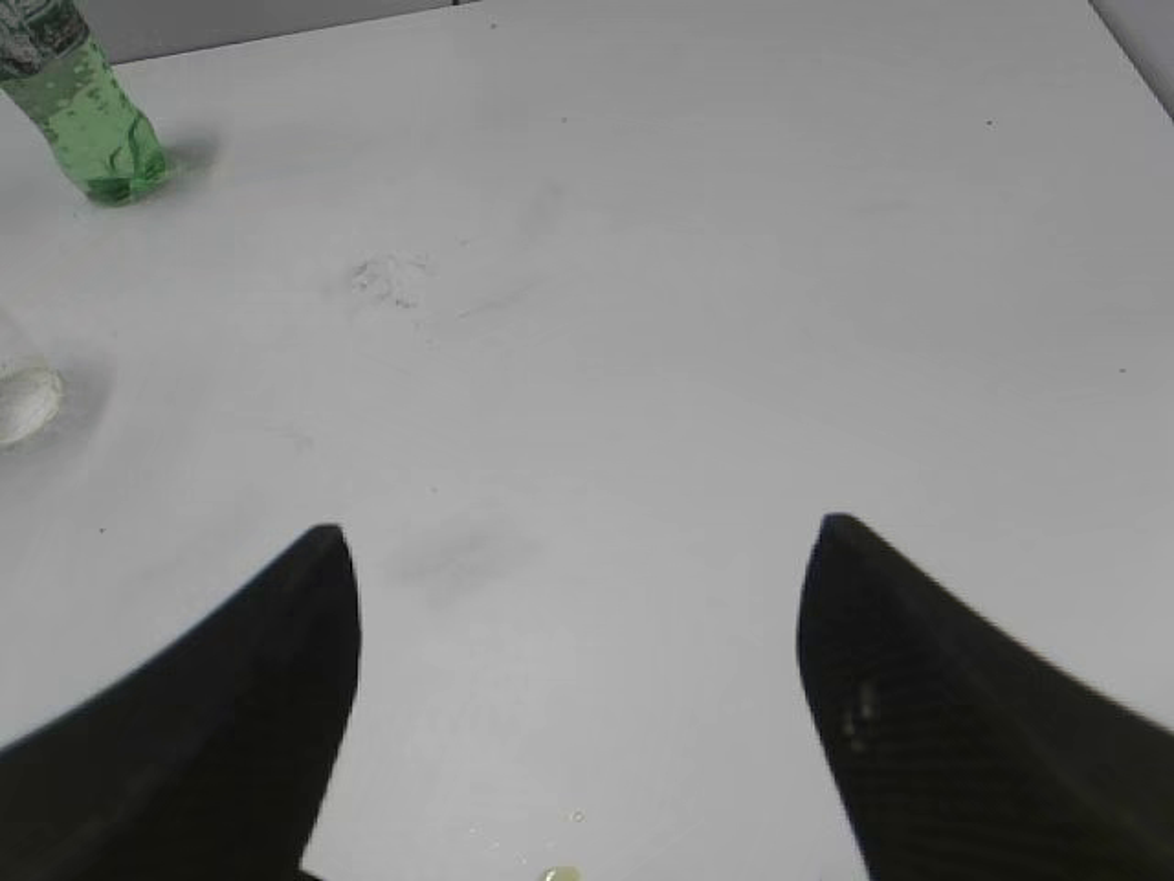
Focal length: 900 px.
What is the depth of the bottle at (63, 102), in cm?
52.3
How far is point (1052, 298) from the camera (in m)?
0.409
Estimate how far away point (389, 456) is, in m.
0.416
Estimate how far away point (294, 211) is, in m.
0.537
